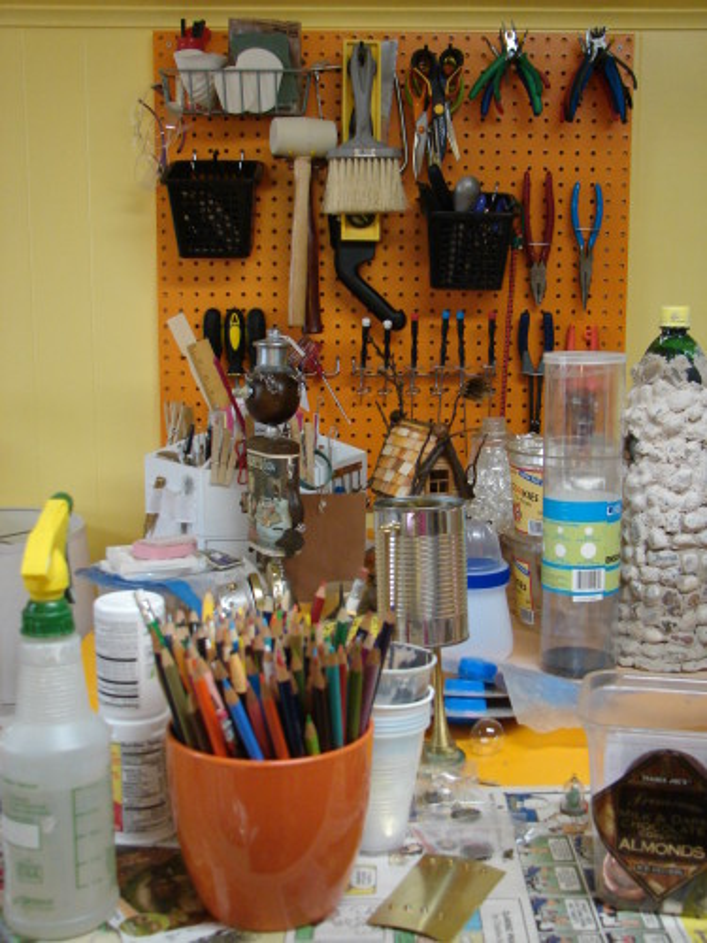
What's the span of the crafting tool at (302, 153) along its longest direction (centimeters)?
Estimated 28cm.
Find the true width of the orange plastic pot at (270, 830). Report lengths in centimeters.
About 14cm across.
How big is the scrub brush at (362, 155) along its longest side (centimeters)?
It's about 22cm long.
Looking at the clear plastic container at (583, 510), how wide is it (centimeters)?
8cm or so.
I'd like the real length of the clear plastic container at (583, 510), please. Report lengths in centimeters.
34cm or so.
